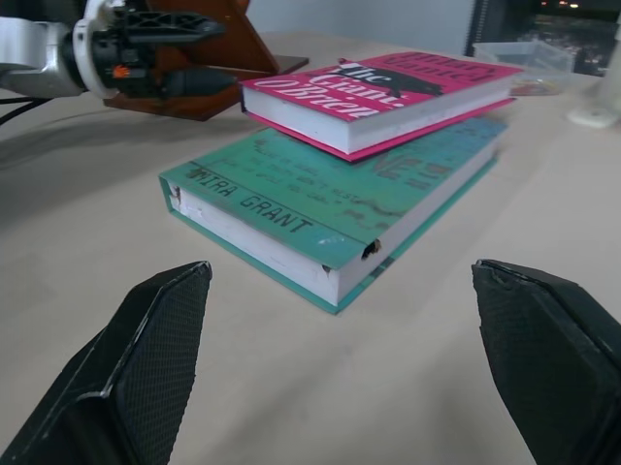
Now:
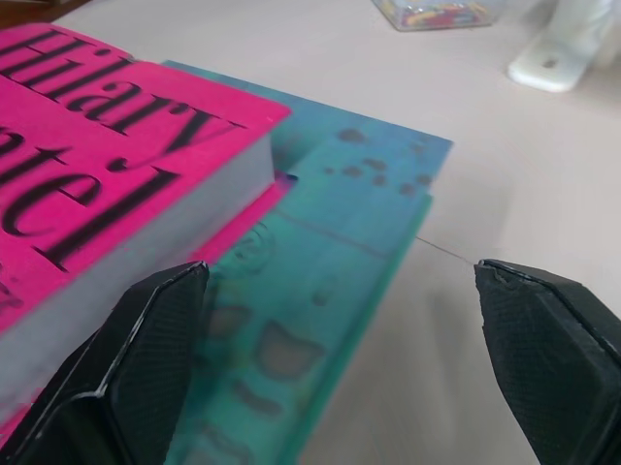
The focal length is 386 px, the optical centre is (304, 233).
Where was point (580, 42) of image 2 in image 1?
[617, 103]
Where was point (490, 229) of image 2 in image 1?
[543, 176]
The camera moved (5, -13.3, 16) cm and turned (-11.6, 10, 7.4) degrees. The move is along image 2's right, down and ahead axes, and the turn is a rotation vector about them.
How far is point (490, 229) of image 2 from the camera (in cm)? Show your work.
Match in image 1: (543, 176)
Lens distortion: small
With the camera's turn undone = (543, 176) rotated by (11.6, -10, -7.4) degrees = (455, 75)
Parallax in y = 75 - 229 = -154 px
Pixels from centre = 75 - 233 = -158 px
Depth = (focal length × move down - pixels from centre × move ahead) / parallax = (386 × (-13.3) - (-158) × 16) / (-154) = (-5133.8 - (-2528)) / (-154) = -2605.8 / (-154) = 16.9 cm
